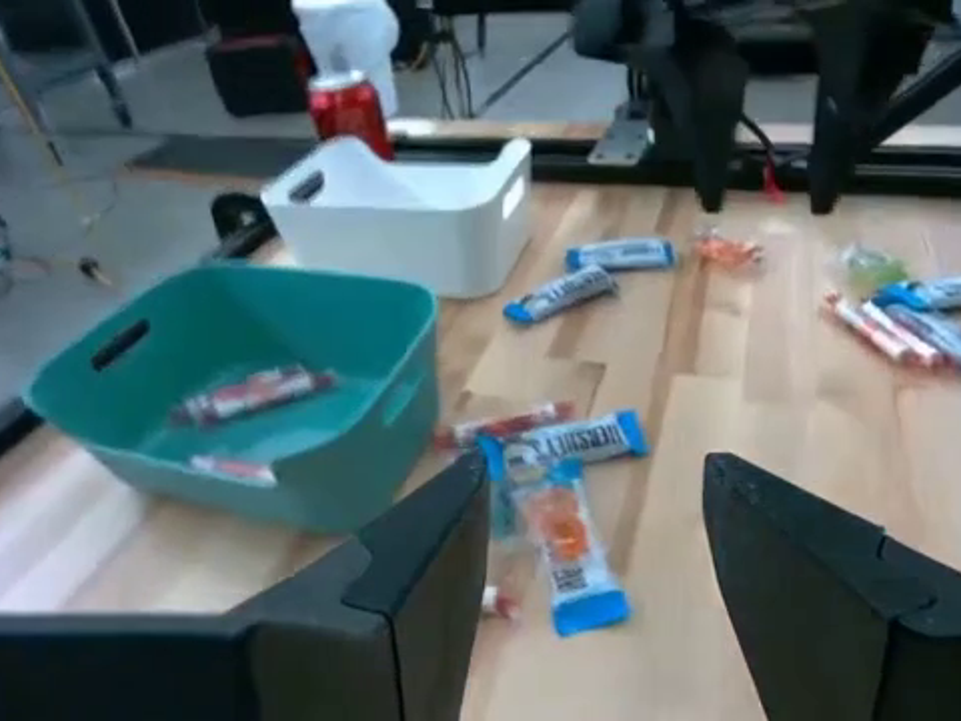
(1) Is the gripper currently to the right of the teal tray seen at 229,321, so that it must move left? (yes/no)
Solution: yes
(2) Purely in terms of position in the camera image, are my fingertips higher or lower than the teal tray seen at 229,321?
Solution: lower
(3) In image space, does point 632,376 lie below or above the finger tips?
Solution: above
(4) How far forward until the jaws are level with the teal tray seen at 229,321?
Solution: roughly 326 mm
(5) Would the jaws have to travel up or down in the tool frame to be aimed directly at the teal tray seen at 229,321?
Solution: down
